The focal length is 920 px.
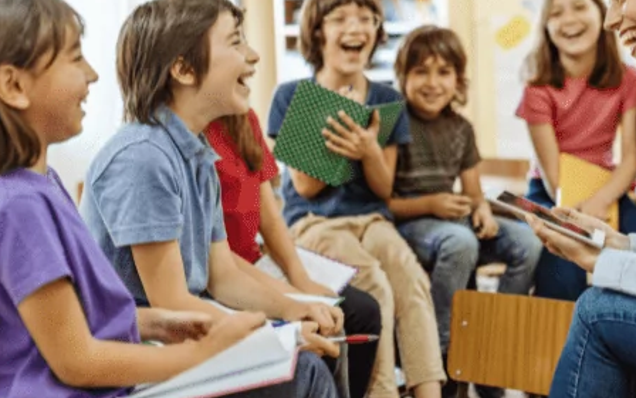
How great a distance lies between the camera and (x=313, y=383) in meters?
1.30

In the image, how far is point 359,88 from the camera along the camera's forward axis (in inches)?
104

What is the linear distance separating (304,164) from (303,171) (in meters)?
0.02

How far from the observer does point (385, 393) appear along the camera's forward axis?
211cm

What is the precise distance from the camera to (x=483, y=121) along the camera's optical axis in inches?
217

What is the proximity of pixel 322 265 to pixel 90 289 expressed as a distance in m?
0.96

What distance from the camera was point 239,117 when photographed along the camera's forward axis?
203cm

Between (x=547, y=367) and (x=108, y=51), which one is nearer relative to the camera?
(x=547, y=367)

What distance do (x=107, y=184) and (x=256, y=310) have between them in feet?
1.32

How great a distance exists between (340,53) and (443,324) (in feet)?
2.65

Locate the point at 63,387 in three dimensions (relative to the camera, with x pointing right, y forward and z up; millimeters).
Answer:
(-309, 1166, -229)

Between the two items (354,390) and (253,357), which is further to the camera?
(354,390)

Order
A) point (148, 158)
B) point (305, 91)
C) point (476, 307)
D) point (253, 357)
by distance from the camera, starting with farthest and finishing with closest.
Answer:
point (305, 91), point (476, 307), point (148, 158), point (253, 357)

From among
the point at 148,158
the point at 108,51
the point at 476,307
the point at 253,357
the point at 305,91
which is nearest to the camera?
the point at 253,357

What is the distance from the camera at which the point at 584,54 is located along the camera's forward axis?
8.88 ft

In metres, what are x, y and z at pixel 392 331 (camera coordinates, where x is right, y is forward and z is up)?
(0.18, 2.24, -0.32)

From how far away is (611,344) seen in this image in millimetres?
1356

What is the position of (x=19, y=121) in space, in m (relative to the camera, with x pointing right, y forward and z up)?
(-0.38, 1.21, 0.10)

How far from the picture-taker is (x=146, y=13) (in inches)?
68.3

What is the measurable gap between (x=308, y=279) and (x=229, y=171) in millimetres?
302

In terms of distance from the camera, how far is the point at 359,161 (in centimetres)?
252

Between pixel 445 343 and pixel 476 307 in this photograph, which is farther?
pixel 445 343

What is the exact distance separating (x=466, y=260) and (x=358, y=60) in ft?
2.10
